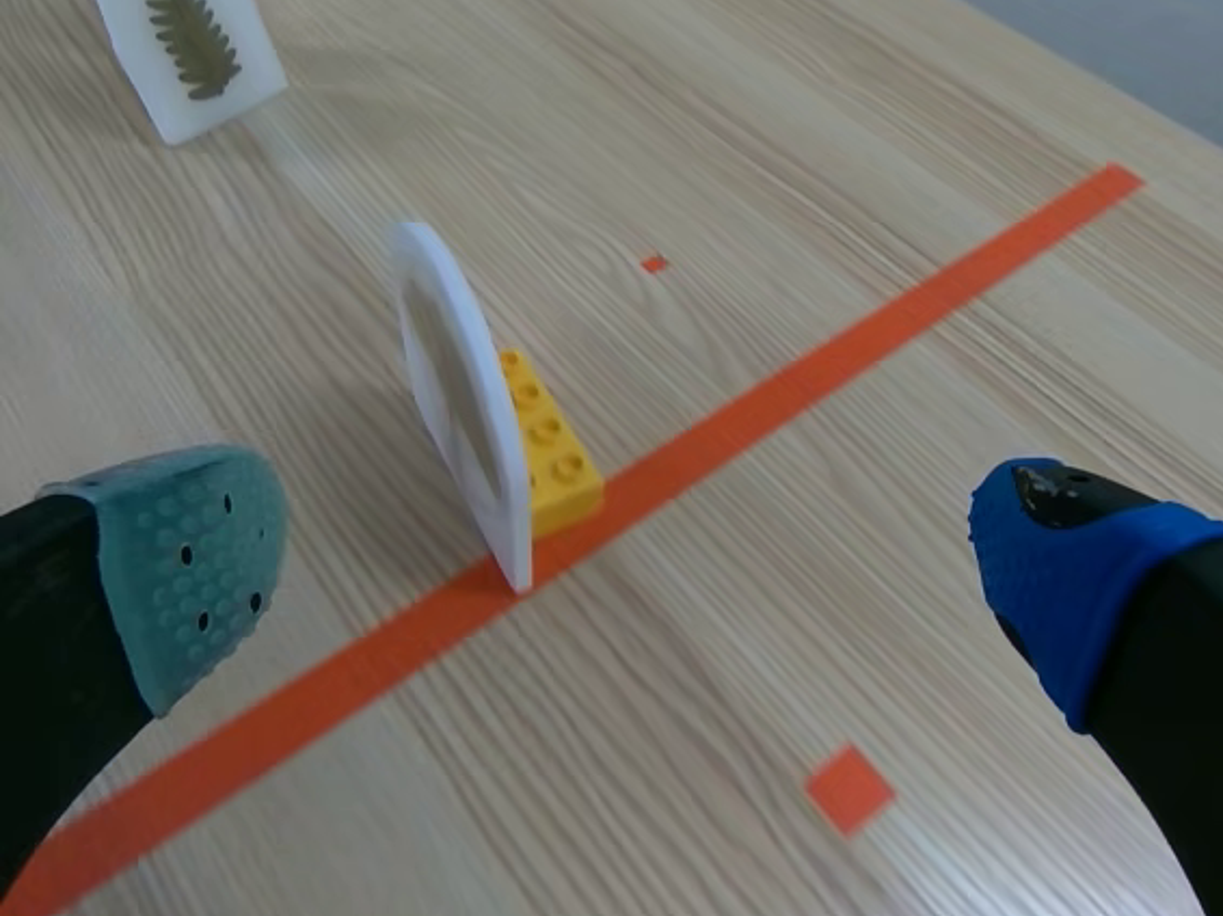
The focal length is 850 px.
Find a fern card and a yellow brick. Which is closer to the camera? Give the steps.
Fern card: at (184, 27), depth ~ 35.3 cm
Yellow brick: at (565, 480), depth ~ 26.2 cm
Compare the depths: 26.2 < 35.3
Closer: yellow brick
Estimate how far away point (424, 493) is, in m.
0.28
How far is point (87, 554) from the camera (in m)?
0.08
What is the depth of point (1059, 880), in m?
0.23
